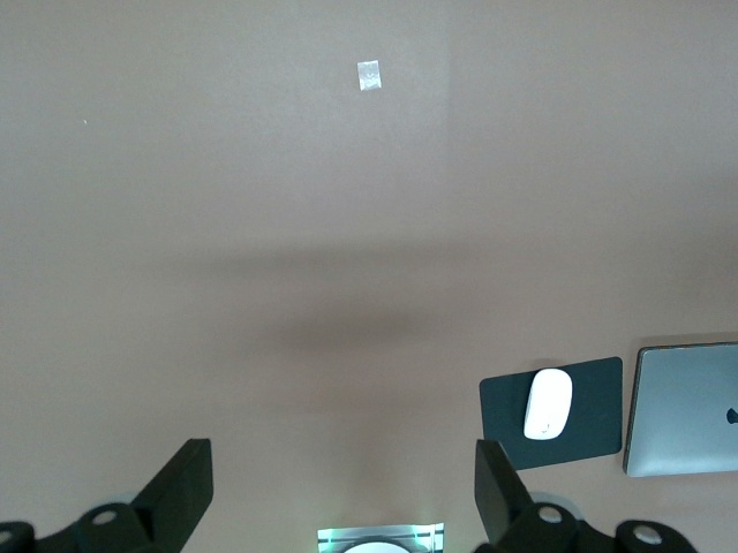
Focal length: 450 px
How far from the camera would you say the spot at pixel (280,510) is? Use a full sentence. The spot at pixel (280,510) lies at roughly 67.4 cm from the camera.
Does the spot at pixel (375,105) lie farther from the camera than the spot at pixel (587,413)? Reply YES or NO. NO.
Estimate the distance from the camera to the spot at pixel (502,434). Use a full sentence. The photo places the spot at pixel (502,434) at a depth of 65.1 cm.
